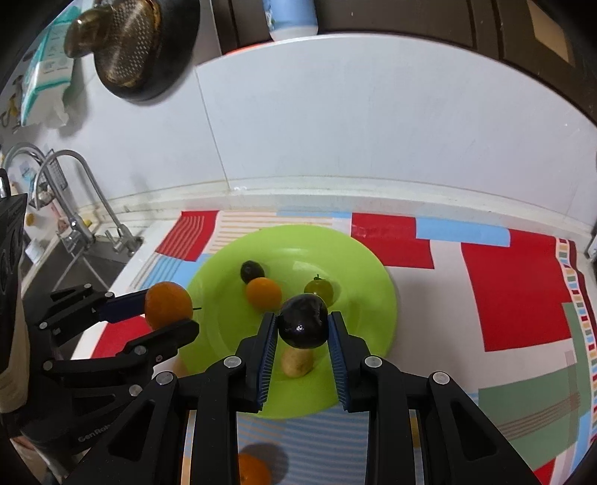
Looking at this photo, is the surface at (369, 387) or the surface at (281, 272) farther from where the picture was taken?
surface at (281, 272)
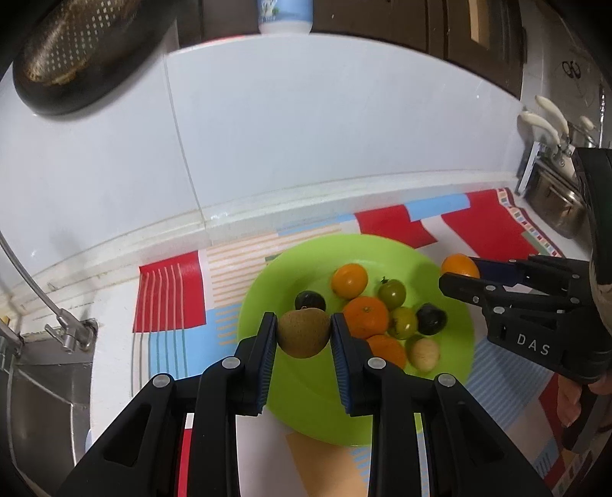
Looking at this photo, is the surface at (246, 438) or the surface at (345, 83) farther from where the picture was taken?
surface at (345, 83)
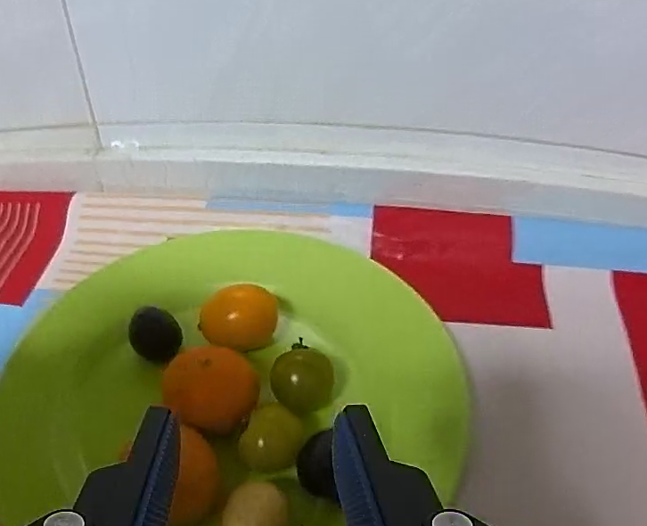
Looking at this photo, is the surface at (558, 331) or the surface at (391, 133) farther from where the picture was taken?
surface at (391, 133)
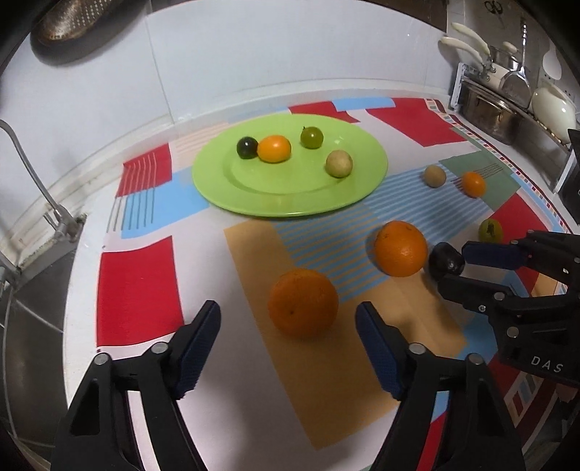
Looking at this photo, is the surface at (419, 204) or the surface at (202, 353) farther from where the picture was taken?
surface at (419, 204)
